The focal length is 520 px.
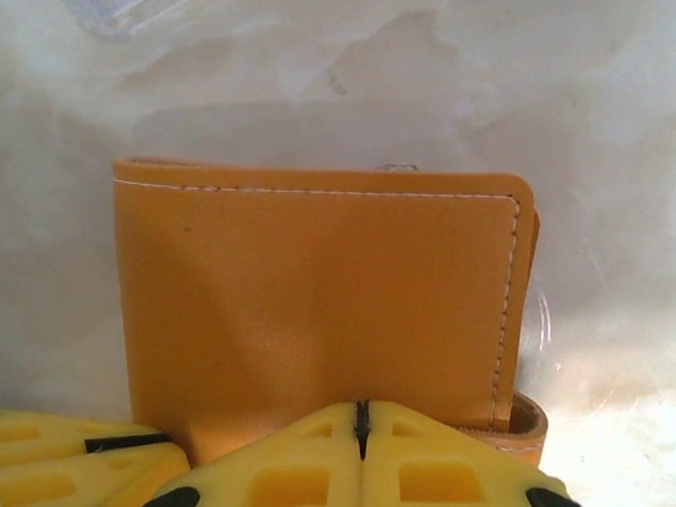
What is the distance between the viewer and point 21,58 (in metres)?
0.097

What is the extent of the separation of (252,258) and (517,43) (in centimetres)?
6.0

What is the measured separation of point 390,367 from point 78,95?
77mm

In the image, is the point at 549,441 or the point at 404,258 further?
the point at 549,441

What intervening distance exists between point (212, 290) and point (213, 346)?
0.43 inches

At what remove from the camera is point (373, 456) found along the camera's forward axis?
72 millimetres

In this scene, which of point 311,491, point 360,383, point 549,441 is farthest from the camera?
point 549,441

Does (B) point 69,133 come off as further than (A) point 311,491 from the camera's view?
Yes

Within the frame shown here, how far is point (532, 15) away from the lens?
0.289 ft

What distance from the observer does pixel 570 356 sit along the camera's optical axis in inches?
4.32

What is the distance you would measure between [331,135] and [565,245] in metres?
0.051

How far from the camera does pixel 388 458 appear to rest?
72mm

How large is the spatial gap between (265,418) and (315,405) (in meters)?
0.010

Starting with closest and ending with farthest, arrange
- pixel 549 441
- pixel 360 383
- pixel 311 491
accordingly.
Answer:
pixel 311 491
pixel 360 383
pixel 549 441

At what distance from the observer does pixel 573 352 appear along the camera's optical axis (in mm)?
109

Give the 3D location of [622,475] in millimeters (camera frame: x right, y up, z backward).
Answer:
(66, -52, -119)

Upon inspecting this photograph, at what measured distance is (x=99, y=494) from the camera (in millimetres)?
79

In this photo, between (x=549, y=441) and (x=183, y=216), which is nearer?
(x=183, y=216)

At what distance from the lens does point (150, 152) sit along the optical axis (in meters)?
0.102

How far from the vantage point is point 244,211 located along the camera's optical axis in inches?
3.37

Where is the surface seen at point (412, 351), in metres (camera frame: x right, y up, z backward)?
(0.013, -0.017, -0.091)

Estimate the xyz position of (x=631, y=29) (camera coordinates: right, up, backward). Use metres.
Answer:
(0.052, 0.039, -0.088)

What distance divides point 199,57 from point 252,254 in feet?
0.126
